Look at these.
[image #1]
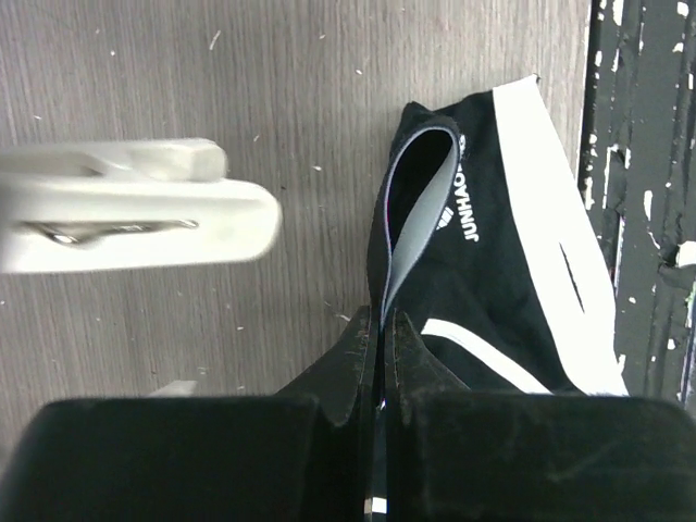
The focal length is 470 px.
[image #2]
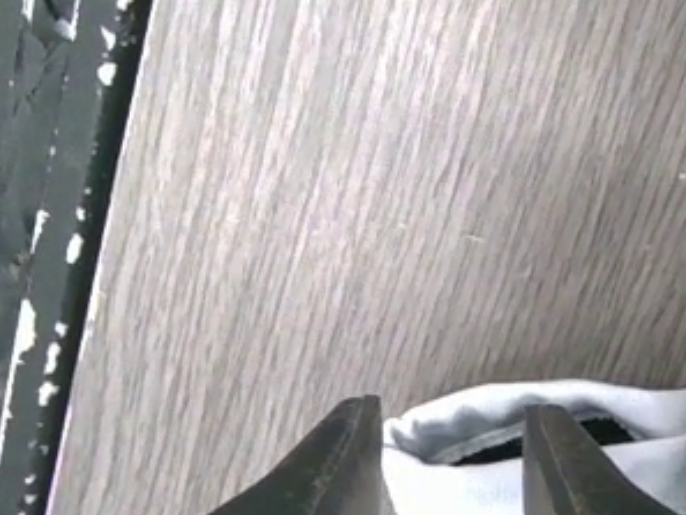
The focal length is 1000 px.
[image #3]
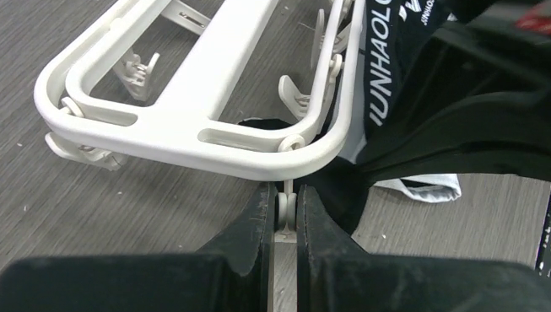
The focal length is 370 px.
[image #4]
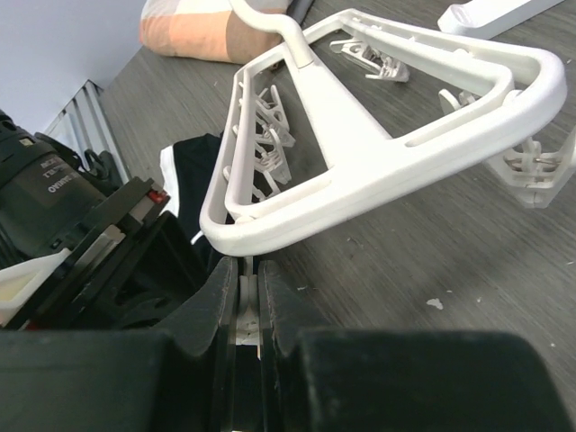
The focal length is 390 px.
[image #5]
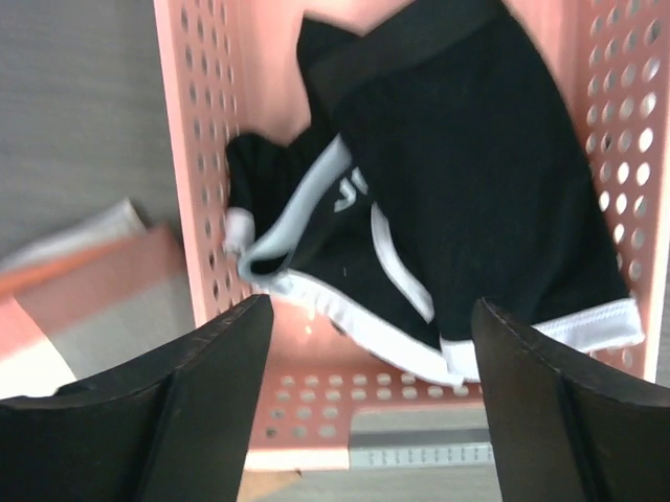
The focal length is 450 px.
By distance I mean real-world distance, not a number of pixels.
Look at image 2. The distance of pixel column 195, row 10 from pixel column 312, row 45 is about 23 mm.
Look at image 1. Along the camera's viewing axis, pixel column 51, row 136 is 246 mm out.
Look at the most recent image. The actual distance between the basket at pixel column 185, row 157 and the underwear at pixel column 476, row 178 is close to 134 mm.
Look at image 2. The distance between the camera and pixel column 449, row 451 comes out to 187 mm.
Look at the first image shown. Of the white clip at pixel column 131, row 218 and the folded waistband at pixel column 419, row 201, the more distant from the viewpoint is the folded waistband.
